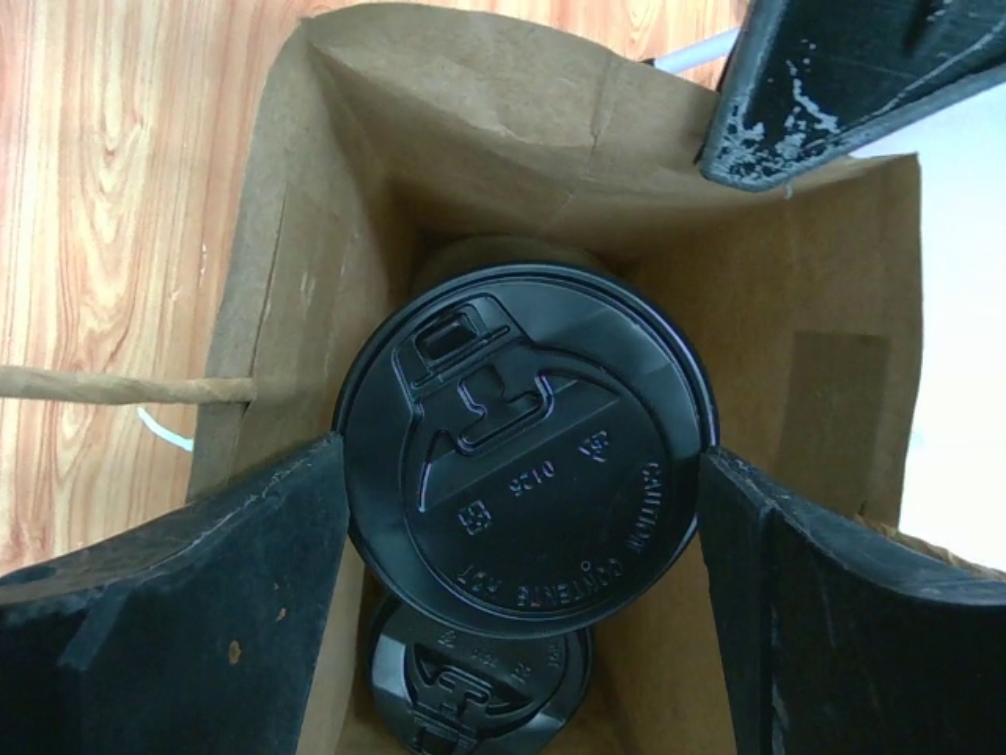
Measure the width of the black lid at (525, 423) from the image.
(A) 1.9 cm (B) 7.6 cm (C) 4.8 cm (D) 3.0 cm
B

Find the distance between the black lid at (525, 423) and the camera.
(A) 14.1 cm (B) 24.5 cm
A

